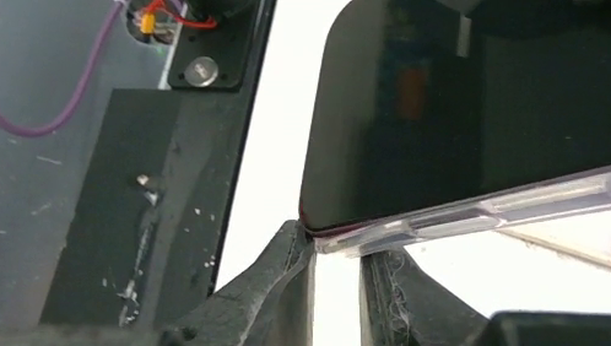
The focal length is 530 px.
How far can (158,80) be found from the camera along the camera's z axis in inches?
19.61

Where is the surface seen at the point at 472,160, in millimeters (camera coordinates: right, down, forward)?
(29, -2, 91)

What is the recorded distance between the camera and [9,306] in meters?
0.444

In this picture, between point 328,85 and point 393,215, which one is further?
point 328,85

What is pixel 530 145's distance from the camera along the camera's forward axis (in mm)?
82

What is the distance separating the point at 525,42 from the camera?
89mm

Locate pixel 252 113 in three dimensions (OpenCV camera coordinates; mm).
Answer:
(-45, -51, 466)

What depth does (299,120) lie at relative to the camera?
1.468 ft

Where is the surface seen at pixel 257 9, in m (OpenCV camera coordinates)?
(-0.044, -0.151, 0.496)

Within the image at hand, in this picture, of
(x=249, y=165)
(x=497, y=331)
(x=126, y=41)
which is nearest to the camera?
(x=497, y=331)

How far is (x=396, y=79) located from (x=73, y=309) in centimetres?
39.0

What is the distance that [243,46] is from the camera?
482 millimetres

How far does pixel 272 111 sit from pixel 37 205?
8.64 inches

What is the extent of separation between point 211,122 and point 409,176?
37.9 centimetres

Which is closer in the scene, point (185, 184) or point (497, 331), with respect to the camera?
point (497, 331)

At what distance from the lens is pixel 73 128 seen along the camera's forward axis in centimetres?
50.0

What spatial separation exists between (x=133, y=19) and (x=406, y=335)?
51.9 cm

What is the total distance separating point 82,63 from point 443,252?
1.254ft

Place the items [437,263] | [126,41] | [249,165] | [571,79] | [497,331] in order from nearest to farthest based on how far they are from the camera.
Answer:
[497,331]
[571,79]
[437,263]
[249,165]
[126,41]

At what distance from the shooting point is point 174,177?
452mm

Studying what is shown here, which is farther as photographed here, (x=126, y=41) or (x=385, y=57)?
(x=126, y=41)

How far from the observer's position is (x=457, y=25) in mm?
104
